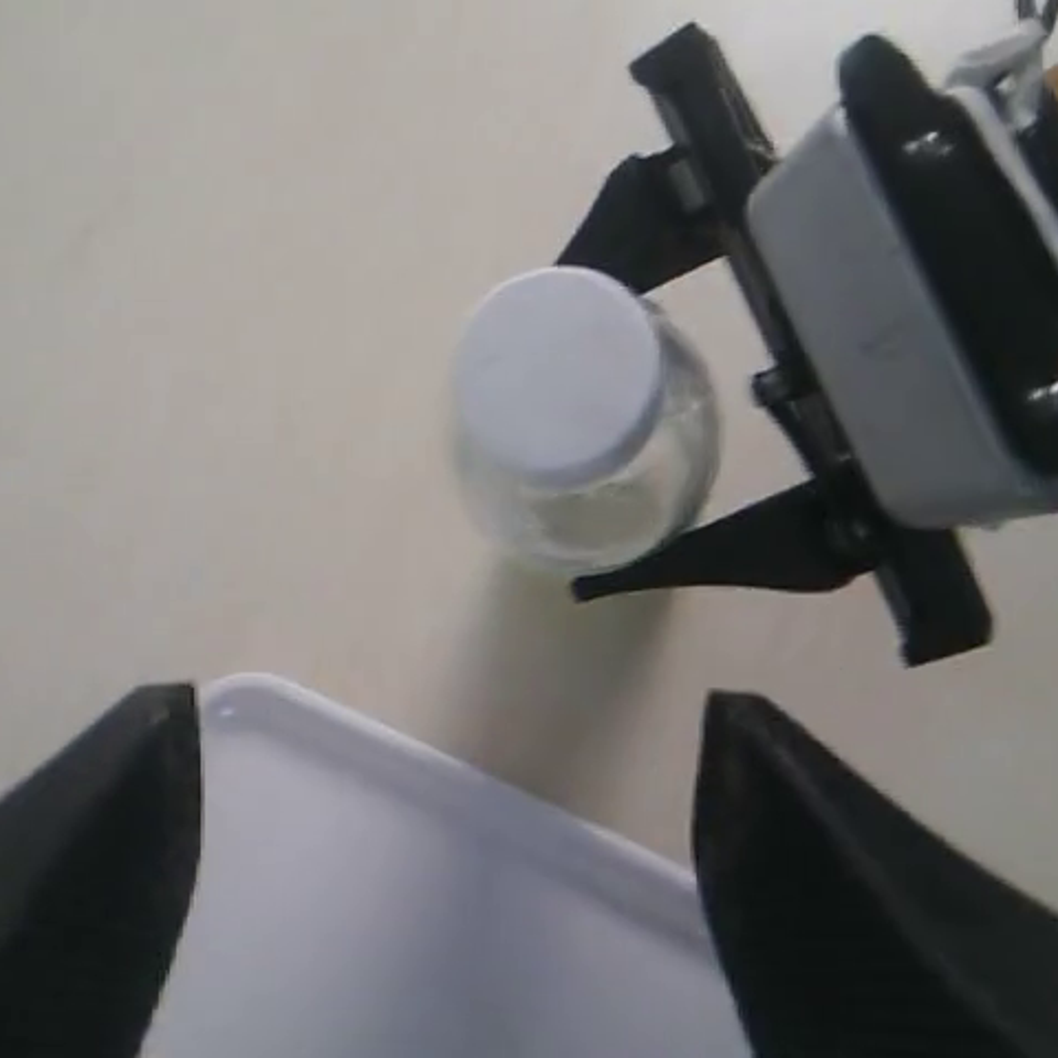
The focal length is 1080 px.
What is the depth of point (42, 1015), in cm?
7.8
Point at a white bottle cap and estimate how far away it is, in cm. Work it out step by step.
Position in the image: (563, 375)
Edges: (559, 267), (559, 488)
Span in the image = 488 − 267 = 221 px
Physical span ≈ 4.0 cm
Distance from the camera = focal length × physical span / span in the image = 1080 × 4.0 / 221 = 19.5 cm
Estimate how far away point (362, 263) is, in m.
0.481
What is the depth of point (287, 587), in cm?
43.3
